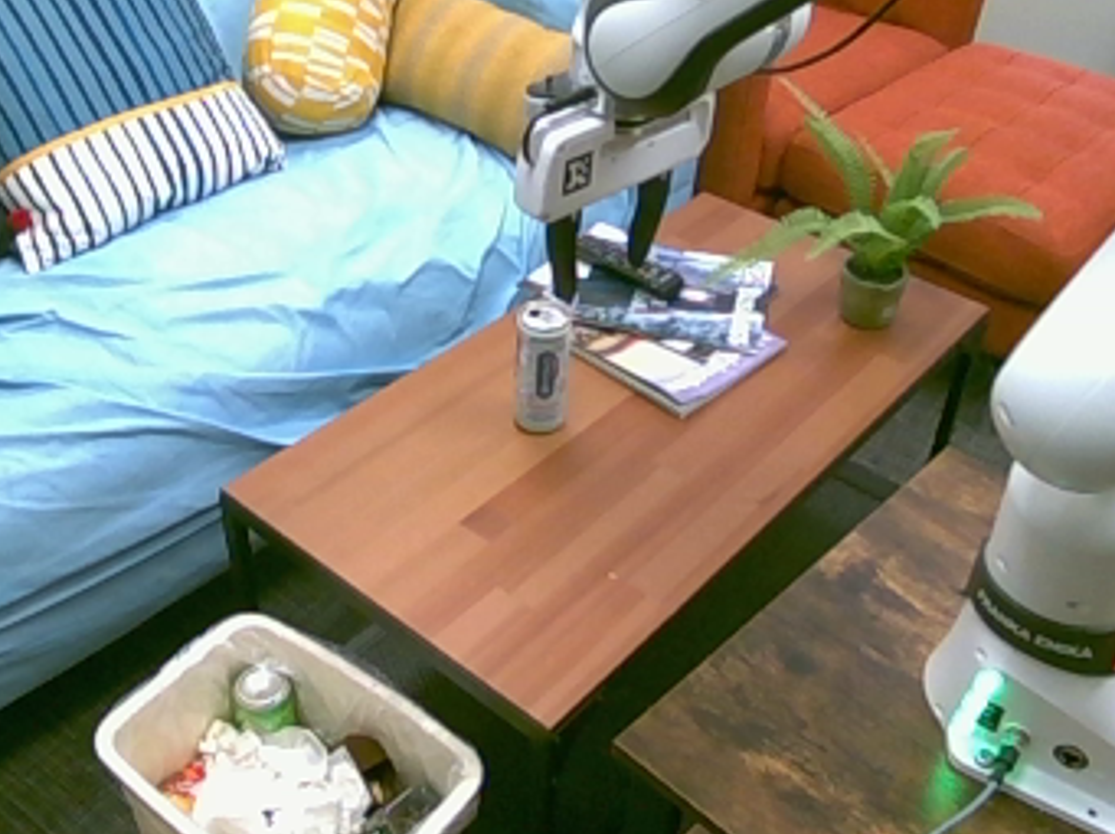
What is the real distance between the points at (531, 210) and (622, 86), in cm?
17.6
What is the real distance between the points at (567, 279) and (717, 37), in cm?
32.1
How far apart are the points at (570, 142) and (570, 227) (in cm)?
8.6
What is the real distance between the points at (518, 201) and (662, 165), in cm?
14.1
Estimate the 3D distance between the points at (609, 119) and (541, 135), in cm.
6.1
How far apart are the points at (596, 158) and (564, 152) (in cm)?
4.3
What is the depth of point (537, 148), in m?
0.978
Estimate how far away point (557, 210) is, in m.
1.008
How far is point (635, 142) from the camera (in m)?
1.036
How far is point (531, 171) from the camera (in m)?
0.988
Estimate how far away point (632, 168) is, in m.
1.048
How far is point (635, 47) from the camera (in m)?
0.828
